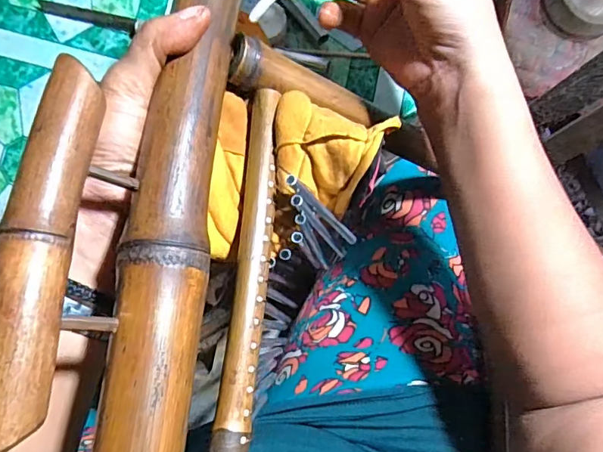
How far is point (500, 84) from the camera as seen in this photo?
0.848ft

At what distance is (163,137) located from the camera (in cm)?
22.2

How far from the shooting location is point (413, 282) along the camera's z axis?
1.319 feet

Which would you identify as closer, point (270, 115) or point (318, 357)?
point (270, 115)

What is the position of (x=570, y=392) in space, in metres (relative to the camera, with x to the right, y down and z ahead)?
(0.158, 0.098, 0.255)

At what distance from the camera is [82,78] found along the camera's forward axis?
20.5 cm

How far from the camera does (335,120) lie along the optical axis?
0.259 meters

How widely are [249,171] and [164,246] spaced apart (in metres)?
0.083

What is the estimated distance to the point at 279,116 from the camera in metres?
0.268

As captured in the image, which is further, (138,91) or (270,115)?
(270,115)

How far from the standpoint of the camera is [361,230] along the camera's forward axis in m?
0.452

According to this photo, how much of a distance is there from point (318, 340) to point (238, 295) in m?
0.196

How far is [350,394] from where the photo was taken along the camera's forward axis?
0.378 metres

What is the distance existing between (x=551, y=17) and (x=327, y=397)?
631mm

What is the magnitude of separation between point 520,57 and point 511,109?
1.700 ft

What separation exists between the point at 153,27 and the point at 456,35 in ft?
0.513

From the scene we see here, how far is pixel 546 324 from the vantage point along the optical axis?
0.852 ft

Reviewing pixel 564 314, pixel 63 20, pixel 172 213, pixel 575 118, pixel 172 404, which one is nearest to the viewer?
pixel 172 404

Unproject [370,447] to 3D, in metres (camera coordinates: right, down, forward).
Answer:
(0.056, 0.181, 0.361)

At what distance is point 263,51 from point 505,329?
22.4 centimetres

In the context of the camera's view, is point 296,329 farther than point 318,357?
Yes

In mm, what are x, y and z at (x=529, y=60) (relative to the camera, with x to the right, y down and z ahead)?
(344, -249, 686)

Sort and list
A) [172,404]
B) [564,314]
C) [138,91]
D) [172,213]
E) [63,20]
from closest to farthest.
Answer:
[172,404] → [172,213] → [138,91] → [564,314] → [63,20]
